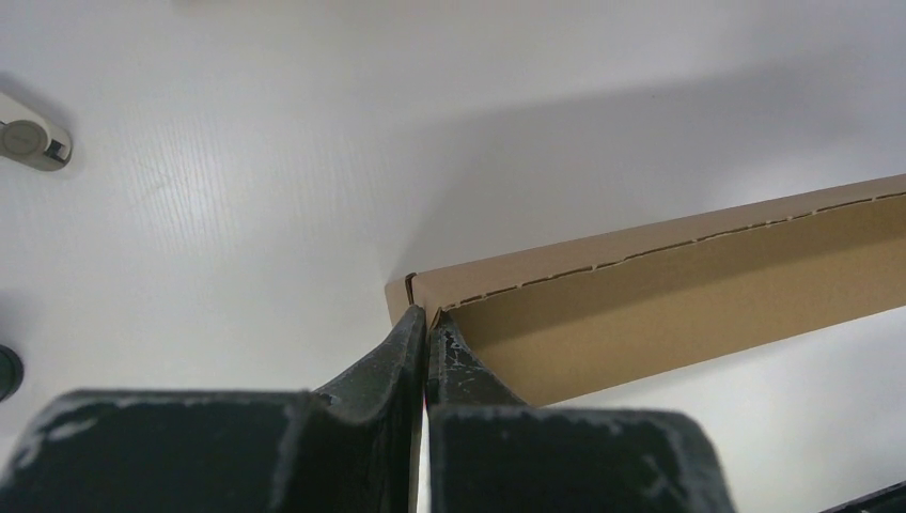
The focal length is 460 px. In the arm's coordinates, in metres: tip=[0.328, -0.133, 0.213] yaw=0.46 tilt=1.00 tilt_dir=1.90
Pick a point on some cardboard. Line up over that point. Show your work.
Cardboard: at (593, 312)
Going straight down, the gripper lands at: (388, 307)
Offset right in the picture ≈ 0.068 m
Offset up in the picture ≈ 0.000 m
Picture right, in the arm's axes = (cos(yaw), sin(yaw)) = (cos(0.46), sin(0.46)) = (0.896, 0.444)
Picture up, in the arm's axes = (-sin(yaw), cos(yaw)) = (-0.444, 0.896)
Move = offset right · picture right + offset up · picture up = 0.068 · (0.896, 0.444) + 0.000 · (-0.444, 0.896) = (0.061, 0.030) m
New position = tip + move = (0.328, -0.133) + (0.061, 0.030) = (0.389, -0.103) m
Distance to move = √(0.061² + 0.030²) = 0.068 m
Already lined up (within 0.02 m)? 0.068 ≥ 0.02, so no
